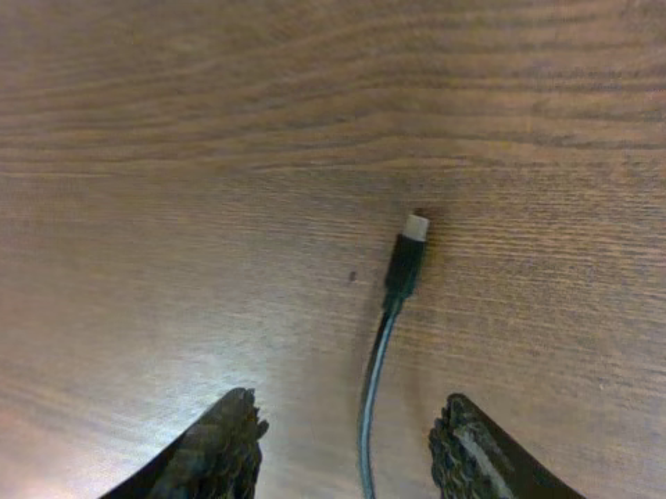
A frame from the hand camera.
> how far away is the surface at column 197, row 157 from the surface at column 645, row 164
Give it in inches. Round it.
6
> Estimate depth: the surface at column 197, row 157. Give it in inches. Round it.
8
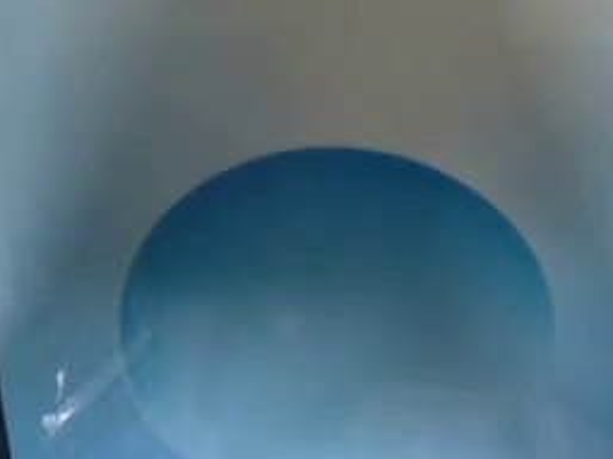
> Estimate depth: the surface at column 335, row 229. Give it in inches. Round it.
3
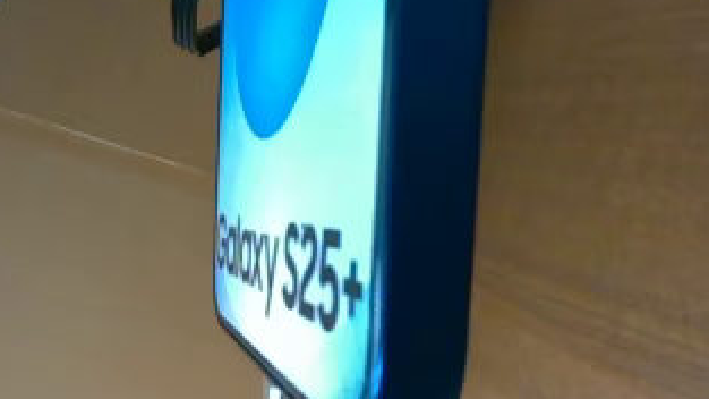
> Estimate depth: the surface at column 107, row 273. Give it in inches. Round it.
33
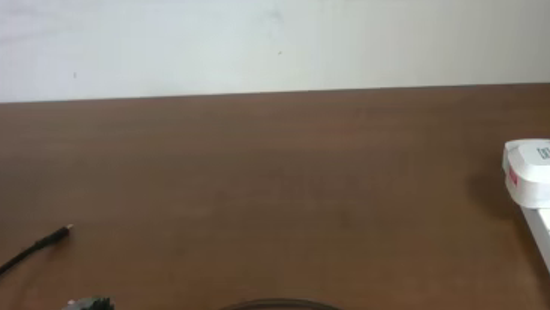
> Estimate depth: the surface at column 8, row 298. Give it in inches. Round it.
15
